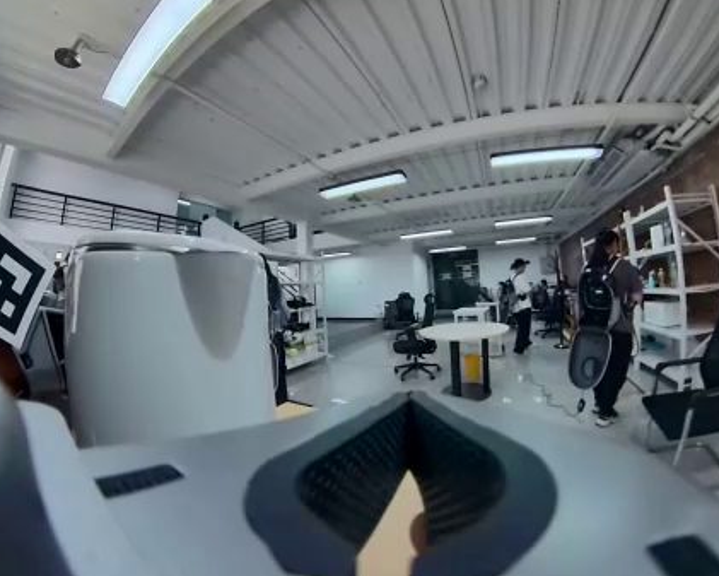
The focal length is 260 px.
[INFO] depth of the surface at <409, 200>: 4.21m
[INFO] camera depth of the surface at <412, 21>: 1.08m
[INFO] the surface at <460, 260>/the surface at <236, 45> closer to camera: the surface at <236, 45>
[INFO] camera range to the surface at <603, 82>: 1.12m
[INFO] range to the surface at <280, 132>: 2.34m
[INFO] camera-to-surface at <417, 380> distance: 3.19m
